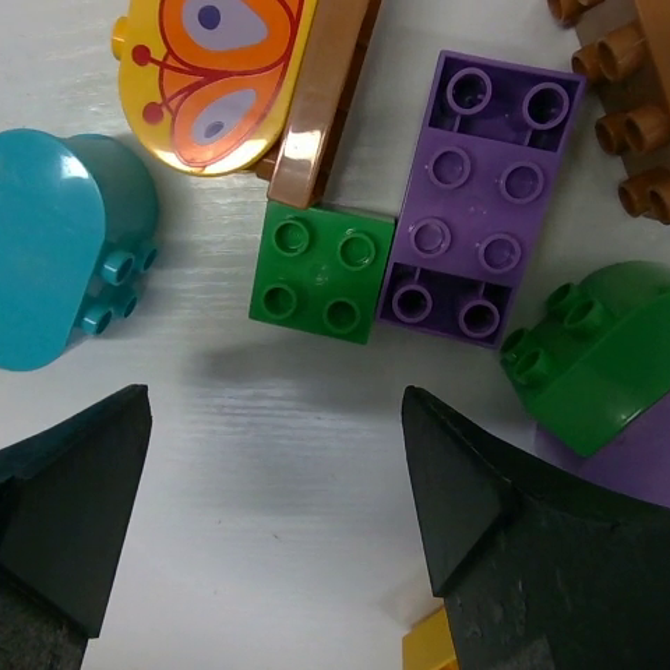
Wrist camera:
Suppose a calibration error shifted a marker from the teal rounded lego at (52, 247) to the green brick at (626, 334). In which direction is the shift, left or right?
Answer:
right
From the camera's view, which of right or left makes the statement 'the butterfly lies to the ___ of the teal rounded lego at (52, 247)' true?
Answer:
right
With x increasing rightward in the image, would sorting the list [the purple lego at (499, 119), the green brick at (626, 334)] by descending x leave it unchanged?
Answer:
no
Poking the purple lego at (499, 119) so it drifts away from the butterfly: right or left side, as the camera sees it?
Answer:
left
